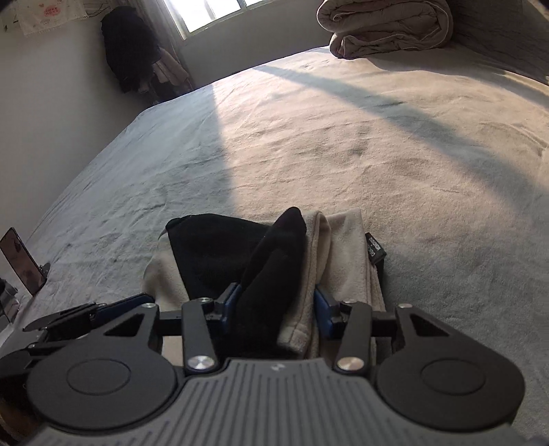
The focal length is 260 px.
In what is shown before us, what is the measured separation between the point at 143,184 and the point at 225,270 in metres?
0.448

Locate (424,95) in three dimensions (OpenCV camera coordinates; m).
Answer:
(0.263, -0.234, 0.353)

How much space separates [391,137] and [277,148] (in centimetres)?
17.4

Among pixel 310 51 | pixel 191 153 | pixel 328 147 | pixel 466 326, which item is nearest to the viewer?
pixel 466 326

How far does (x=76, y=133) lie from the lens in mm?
1522

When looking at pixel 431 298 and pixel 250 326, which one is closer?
pixel 250 326

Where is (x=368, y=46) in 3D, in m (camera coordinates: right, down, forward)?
(0.321, -0.629, 0.679)

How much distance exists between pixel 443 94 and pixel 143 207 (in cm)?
58.1

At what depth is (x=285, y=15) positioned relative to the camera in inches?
67.41

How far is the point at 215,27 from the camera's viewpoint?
1852 millimetres

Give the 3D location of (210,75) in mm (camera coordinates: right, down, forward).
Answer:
(-656, -1529, 2185)

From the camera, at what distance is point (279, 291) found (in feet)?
0.398

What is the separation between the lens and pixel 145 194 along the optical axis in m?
0.455

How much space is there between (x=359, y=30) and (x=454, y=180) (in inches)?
31.39

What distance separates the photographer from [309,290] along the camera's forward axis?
124 mm

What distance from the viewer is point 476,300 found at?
13.2 cm

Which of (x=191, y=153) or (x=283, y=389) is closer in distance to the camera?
(x=283, y=389)

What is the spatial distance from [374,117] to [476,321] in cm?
32.9

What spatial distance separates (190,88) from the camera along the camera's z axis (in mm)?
2221

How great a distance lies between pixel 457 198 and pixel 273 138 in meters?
0.308

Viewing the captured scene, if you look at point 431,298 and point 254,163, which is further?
point 254,163

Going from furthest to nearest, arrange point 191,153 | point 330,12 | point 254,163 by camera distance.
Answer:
point 330,12 > point 191,153 > point 254,163

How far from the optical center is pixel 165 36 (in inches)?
72.42
